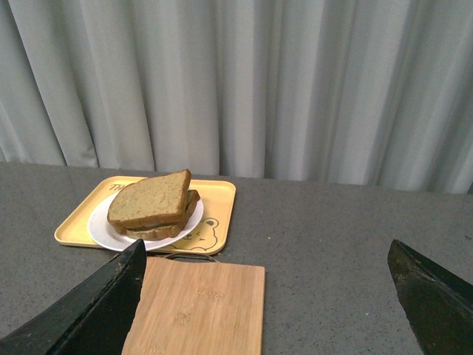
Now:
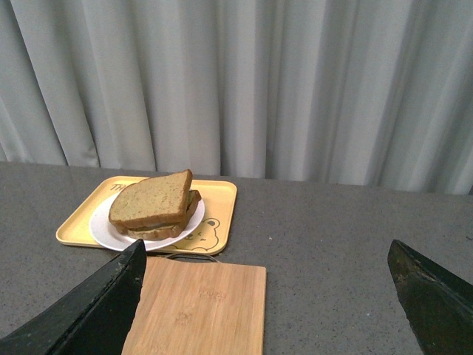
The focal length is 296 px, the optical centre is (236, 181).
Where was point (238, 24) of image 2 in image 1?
[236, 23]
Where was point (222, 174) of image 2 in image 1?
[221, 173]
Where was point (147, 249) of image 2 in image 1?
[147, 249]
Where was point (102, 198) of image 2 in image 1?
[101, 198]
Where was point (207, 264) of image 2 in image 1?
[206, 264]
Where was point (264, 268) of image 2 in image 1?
[263, 268]
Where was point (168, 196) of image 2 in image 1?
[167, 196]
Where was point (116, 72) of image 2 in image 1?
[114, 72]
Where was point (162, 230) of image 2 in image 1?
[160, 230]
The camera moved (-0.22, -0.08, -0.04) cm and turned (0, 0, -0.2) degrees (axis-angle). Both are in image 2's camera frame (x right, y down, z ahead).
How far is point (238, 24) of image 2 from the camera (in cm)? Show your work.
In image 1: (236, 23)
Lens distortion: small
Without the rotation = (236, 23) rotated by (0, 0, 0.2) degrees = (237, 23)
Disparity in x = 237 - 238 = -1 px, too small to triangulate
Estimated depth ≈ 56.2 cm
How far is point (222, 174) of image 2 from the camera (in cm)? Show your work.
In image 1: (221, 173)
Lens distortion: small
Without the rotation = (221, 173) rotated by (0, 0, 0.2) degrees = (221, 173)
Disparity in x = 221 - 222 = -1 px, too small to triangulate
Estimated depth ≈ 75.6 cm
